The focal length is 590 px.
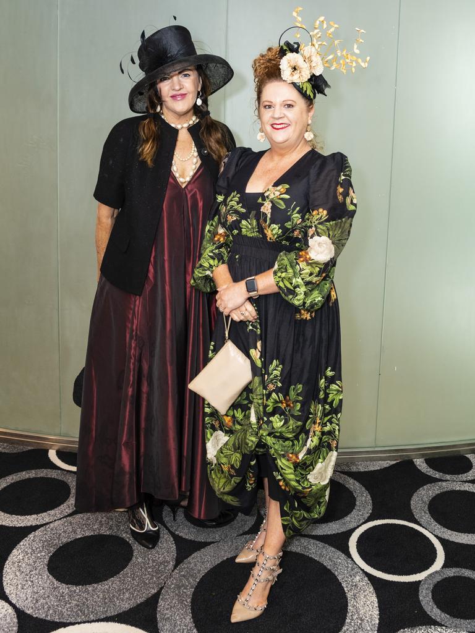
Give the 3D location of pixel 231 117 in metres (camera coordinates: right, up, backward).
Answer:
(-0.03, 0.87, -2.59)

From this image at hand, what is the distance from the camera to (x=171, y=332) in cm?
206

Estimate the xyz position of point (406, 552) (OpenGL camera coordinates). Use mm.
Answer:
(607, -850, -2135)

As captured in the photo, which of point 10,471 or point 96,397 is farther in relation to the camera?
point 10,471

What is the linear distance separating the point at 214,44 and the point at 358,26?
2.03ft

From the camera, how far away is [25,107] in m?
2.69

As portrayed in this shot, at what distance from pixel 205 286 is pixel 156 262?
0.22 metres

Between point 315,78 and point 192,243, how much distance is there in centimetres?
67

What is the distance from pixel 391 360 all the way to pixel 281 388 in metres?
1.25

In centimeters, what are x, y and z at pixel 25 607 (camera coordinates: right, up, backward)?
(-65, -89, -181)

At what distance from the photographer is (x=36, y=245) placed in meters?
2.82

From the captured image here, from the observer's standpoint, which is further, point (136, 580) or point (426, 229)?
point (426, 229)

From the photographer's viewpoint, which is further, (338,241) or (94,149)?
(94,149)

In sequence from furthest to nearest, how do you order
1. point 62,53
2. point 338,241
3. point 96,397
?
point 62,53 → point 96,397 → point 338,241

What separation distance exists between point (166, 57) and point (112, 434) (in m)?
1.32

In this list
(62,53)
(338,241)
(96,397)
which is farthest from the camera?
(62,53)

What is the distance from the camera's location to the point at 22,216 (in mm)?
2801

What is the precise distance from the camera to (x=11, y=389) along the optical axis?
2.99 meters

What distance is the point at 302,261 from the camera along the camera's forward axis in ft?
5.46

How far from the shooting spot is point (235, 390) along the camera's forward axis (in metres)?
1.77

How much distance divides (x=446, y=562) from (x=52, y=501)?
5.03ft

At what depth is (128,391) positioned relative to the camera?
2113mm

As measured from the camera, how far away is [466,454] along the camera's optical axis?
2.94 m
